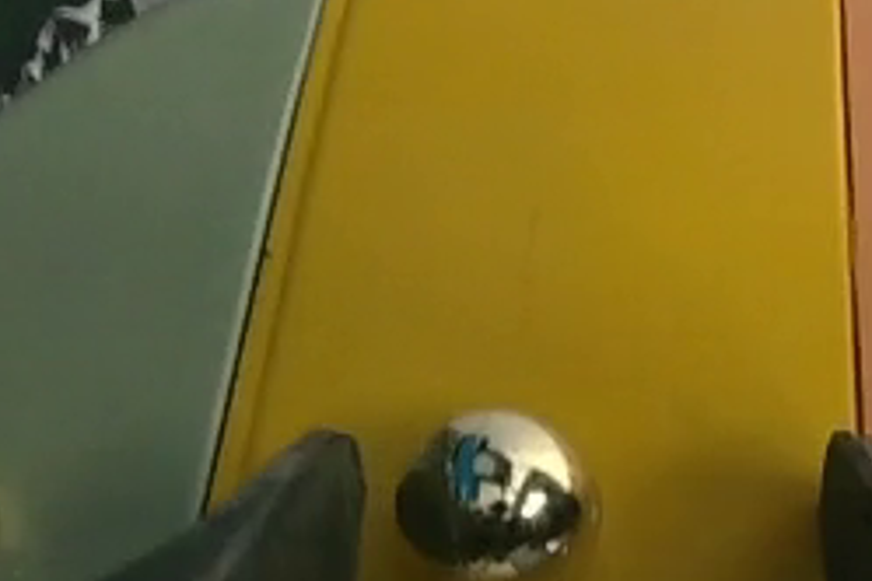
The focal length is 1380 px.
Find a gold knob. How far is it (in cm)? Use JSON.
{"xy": [495, 498], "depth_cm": 14.3}
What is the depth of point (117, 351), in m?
0.176
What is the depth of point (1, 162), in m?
0.200
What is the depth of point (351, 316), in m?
0.172
